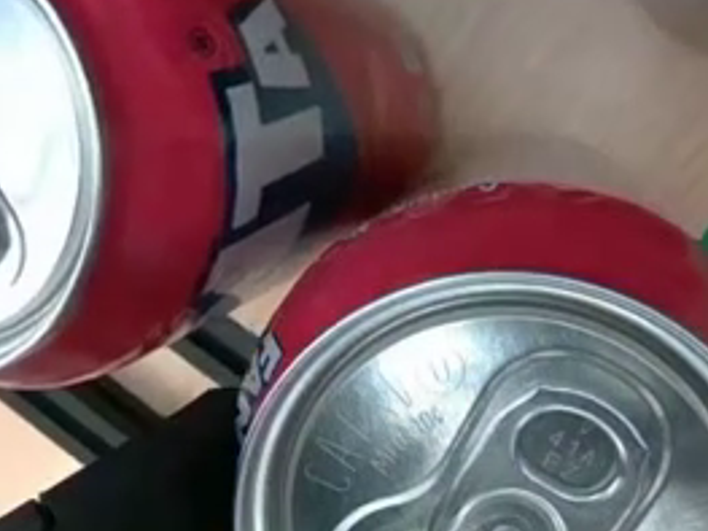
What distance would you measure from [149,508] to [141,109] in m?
0.041

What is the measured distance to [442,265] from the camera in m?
0.084

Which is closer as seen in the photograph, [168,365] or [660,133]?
[660,133]

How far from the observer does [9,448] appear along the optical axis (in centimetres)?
28.9

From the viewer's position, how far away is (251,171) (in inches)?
4.22

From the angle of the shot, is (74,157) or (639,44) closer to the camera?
(74,157)

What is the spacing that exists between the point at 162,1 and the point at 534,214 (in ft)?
0.155

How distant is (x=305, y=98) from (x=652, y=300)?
6.1cm

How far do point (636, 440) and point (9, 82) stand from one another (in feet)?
0.238

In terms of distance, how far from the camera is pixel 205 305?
0.114 meters

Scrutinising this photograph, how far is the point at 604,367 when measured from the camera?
0.081m

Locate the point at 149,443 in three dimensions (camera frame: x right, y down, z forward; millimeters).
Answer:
(-21, 18, 91)

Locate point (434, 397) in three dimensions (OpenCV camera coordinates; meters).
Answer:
(0.008, 0.013, 0.085)

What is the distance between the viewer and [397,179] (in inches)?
6.89

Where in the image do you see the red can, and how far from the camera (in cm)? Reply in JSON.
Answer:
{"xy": [510, 494], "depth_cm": 8.4}

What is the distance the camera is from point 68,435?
27.9 cm

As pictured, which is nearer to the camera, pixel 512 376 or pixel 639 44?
pixel 512 376

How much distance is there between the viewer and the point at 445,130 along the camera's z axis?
20.0 cm
